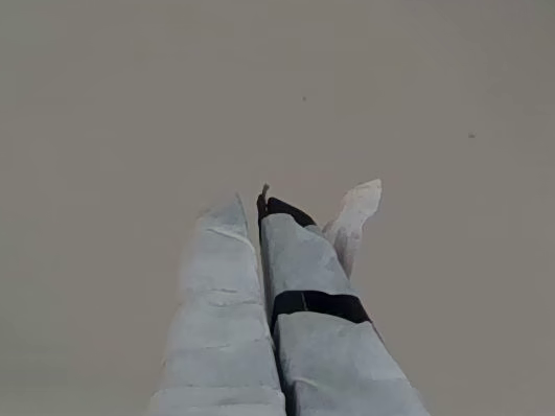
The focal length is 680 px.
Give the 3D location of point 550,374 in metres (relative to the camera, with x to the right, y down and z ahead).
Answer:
(0.088, 0.054, 0.225)

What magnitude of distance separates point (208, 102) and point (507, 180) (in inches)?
4.25

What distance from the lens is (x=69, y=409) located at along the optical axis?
20.3 cm

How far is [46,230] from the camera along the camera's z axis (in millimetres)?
217

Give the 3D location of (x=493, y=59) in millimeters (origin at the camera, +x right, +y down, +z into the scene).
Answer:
(79, -54, 261)

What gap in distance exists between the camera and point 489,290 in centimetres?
23.2

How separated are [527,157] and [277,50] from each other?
9.6 centimetres

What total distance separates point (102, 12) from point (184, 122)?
54 mm

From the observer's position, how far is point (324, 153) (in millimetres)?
239

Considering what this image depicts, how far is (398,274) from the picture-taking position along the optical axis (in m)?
0.232

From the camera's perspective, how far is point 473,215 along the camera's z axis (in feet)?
0.785

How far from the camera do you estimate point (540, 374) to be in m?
0.224

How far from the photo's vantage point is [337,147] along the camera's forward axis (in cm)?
24.0

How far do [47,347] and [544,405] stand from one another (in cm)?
16.0

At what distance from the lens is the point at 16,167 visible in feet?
0.727

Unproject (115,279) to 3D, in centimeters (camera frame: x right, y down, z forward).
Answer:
(-5.4, 2.4, 21.7)

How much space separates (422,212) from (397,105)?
0.041 m

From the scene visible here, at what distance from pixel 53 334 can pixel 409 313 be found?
116mm
